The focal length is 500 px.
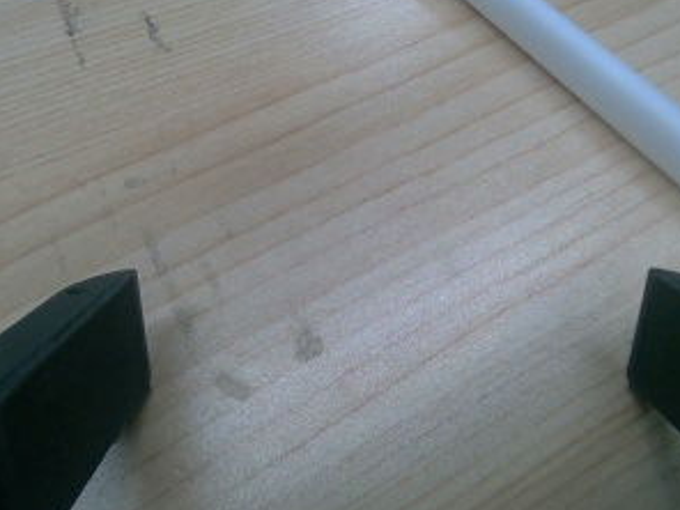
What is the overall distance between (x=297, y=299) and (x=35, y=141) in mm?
80

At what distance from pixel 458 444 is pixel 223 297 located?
56 mm

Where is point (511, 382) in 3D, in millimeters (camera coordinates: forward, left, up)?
(101, -35, -26)

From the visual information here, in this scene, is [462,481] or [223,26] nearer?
[462,481]

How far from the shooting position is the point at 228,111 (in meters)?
0.13

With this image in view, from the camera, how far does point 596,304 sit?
10.8 cm

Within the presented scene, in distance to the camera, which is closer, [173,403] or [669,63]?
[173,403]

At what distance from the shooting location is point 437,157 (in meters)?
0.12

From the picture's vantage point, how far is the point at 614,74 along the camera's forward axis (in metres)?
0.14

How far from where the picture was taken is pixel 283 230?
0.377ft

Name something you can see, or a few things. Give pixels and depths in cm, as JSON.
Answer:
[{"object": "white tube", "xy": [653, 122], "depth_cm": 12.9}]

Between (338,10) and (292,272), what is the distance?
8.5 centimetres

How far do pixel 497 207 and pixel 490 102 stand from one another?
33 millimetres

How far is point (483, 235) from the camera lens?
0.378 feet

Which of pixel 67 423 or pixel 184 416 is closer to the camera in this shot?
pixel 67 423

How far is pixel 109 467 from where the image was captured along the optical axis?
0.302ft

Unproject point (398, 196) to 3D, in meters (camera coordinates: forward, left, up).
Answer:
(0.119, -0.014, 0.014)

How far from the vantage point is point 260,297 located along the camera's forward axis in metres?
0.11
